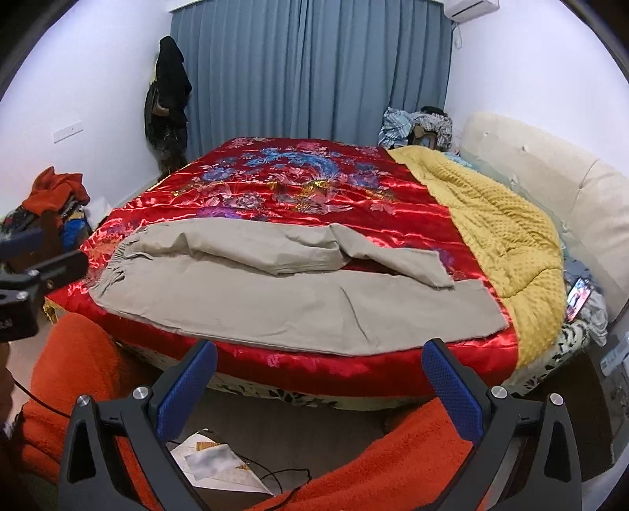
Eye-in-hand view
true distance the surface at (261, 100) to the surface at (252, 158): 1.50 meters
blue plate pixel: no blue plate in this image
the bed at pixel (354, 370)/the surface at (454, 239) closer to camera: the bed at pixel (354, 370)
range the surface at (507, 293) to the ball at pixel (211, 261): not in view
